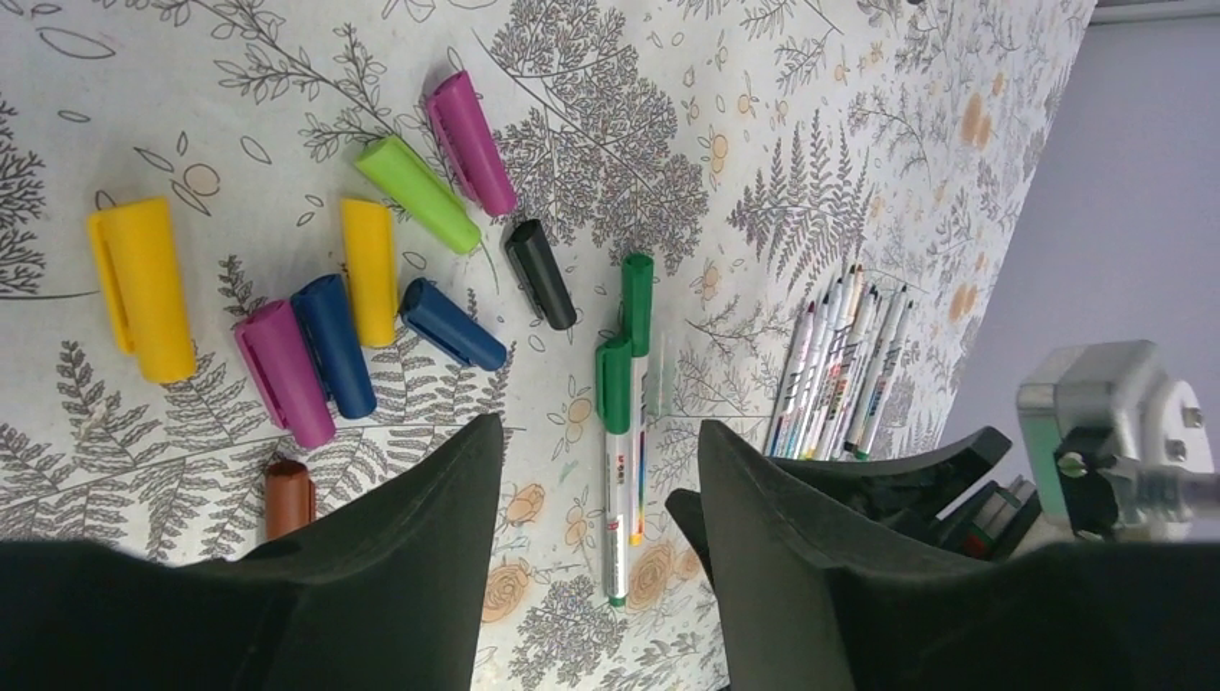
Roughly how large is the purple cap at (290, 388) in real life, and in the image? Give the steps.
Physical size ≈ 4.1 cm
Edges: (257, 311), (316, 447)
Size in the image = sqrt((316 - 257)^2 + (447 - 311)^2) = 148 px
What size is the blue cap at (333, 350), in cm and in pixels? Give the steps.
Physical size ≈ 4.0 cm
Edges: (313, 280), (354, 418)
Size in the image = sqrt((354 - 313)^2 + (418 - 280)^2) = 144 px
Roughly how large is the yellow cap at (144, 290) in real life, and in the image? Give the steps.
Physical size ≈ 3.9 cm
Edges: (125, 206), (165, 381)
Size in the image = sqrt((165 - 125)^2 + (381 - 206)^2) = 180 px
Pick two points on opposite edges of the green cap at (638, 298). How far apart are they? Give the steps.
Physical size ≈ 4.2 cm
Edges: (638, 254), (638, 356)
Size in the image = 356 - 254 = 102 px
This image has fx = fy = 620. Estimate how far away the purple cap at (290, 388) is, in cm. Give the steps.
Distance = focal length * physical size / size in the image = 620 * 4.1 / 148 = 17.2 cm
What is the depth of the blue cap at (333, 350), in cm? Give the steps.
Distance = focal length * physical size / size in the image = 620 * 4.0 / 144 = 17.2 cm
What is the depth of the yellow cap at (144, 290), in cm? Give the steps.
Distance = focal length * physical size / size in the image = 620 * 3.9 / 180 = 13.4 cm
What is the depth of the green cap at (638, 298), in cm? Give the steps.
Distance = focal length * physical size / size in the image = 620 * 4.2 / 102 = 25.5 cm
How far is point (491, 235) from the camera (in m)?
0.204
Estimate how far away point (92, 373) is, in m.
0.139
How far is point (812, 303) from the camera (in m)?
0.381
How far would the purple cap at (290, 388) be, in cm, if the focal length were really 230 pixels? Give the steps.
Distance = focal length * physical size / size in the image = 230 * 4.1 / 148 = 6.4 cm
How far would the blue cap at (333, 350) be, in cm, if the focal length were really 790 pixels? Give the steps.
Distance = focal length * physical size / size in the image = 790 * 4.0 / 144 = 21.9 cm
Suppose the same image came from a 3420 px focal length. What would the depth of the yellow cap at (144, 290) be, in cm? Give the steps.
Distance = focal length * physical size / size in the image = 3420 * 3.9 / 180 = 74.1 cm
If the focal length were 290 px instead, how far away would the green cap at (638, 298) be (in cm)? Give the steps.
Distance = focal length * physical size / size in the image = 290 * 4.2 / 102 = 11.9 cm
